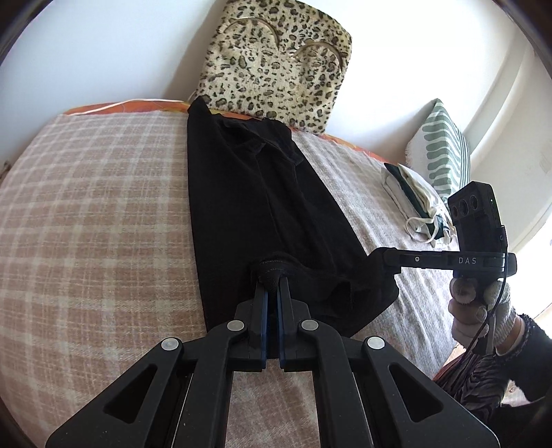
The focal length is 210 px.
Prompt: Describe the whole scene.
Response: A black piece of clothing is spread out on a bed with a pale checked cover, with patterned cushions and folded cloth farther back. Black tripod-like legs stand in the foreground. On the right, a gloved hand holds a black device whose long arm reaches toward the clothing.

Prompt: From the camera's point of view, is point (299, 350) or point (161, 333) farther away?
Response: Point (161, 333).

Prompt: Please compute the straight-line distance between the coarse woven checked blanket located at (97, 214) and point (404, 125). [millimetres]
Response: 1026 millimeters.

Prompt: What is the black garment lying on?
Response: The checked bed cover.

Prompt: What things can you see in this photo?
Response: There is a checked bed cover, a black garment, a spotted cushion, a leaf-patterned cushion, some folded cloth, black tripod-like legs and a gloved hand with a black device.

